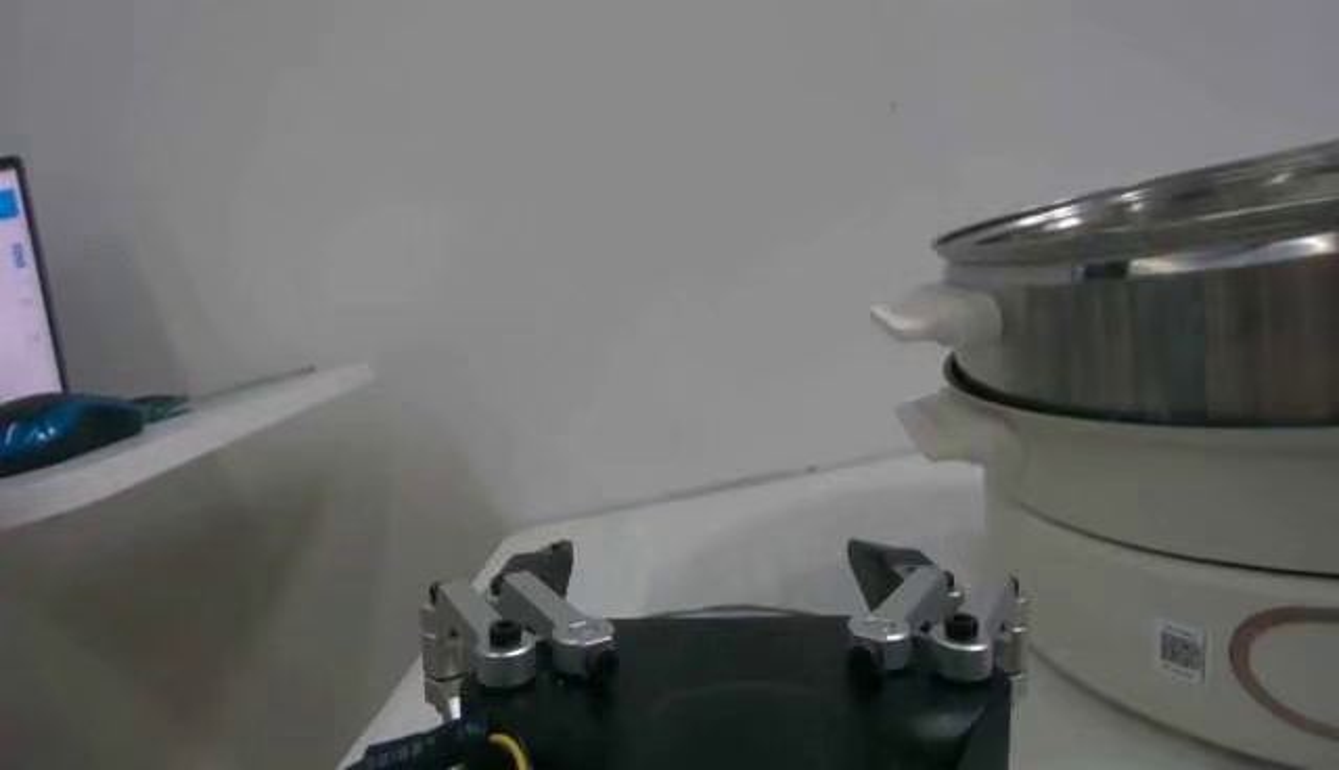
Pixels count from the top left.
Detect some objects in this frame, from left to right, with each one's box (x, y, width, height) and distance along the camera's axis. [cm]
1. blue computer mouse: [0, 393, 144, 84]; 37.8 cm
2. laptop: [0, 157, 67, 247]; 61.9 cm
3. stainless steel steamer pot: [875, 142, 464, 285]; 22.0 cm
4. white electric cooker: [875, 144, 464, 624]; 24.2 cm

